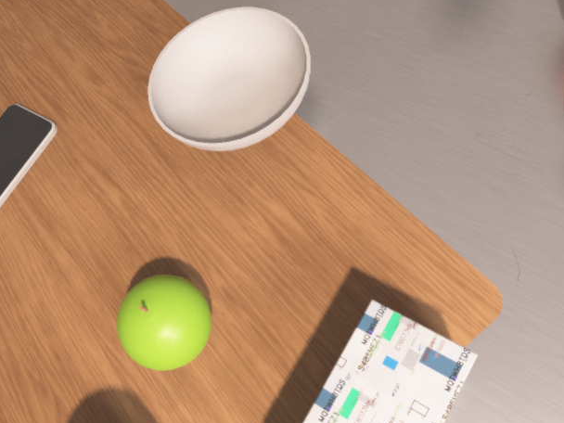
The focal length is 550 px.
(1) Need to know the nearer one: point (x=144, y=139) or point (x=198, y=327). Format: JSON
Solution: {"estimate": "point (x=198, y=327)"}
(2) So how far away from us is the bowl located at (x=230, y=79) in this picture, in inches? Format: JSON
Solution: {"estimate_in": 20.3}
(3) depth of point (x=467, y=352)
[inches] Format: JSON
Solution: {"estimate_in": 12.5}
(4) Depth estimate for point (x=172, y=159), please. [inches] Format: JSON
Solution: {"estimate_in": 19.6}
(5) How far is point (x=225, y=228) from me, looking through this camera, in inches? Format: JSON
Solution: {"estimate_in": 18.0}
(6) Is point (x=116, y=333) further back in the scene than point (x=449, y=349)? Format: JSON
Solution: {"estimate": true}
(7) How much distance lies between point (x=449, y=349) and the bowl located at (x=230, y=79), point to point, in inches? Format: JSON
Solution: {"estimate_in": 12.4}
